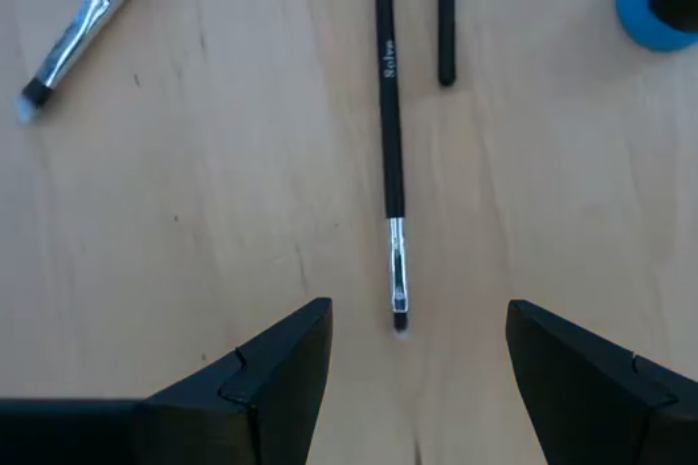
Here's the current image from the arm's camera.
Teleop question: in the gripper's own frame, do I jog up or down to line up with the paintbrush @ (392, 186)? up
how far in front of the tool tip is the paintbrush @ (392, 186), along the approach roughly 3.9 cm
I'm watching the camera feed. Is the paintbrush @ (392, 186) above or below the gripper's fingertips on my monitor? above
